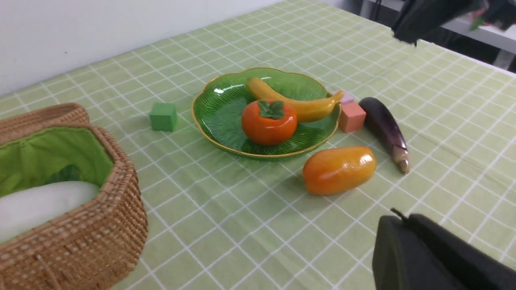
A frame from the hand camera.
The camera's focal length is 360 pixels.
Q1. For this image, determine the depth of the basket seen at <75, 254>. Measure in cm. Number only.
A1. 33.1

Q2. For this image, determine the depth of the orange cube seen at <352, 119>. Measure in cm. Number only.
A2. 57.5

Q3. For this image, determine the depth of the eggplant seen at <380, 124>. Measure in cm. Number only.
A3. 56.9

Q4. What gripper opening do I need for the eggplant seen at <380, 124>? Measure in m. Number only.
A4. 0.034

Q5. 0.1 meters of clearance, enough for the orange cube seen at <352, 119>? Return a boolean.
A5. true

